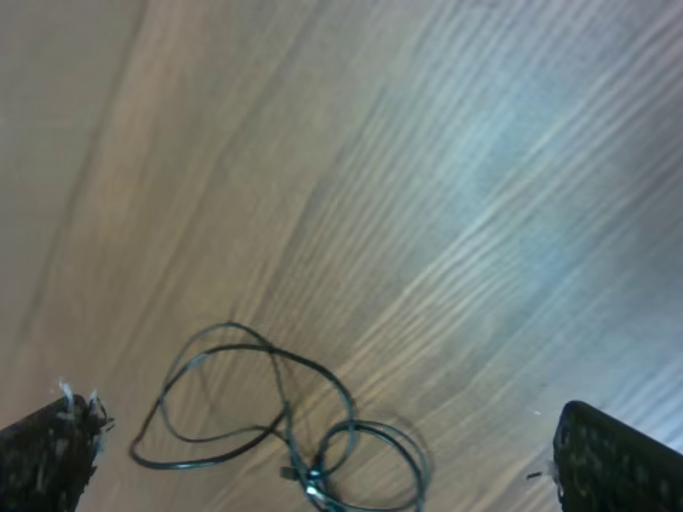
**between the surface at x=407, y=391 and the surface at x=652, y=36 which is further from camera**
surface at x=407, y=391

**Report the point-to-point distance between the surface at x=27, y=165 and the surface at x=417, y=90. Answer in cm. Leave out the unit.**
41.7

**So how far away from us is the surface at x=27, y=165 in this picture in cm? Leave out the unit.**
48.4

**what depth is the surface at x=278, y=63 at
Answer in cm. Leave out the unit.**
40.0

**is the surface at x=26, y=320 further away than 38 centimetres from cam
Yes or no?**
yes

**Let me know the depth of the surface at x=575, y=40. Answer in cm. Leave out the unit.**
30.3

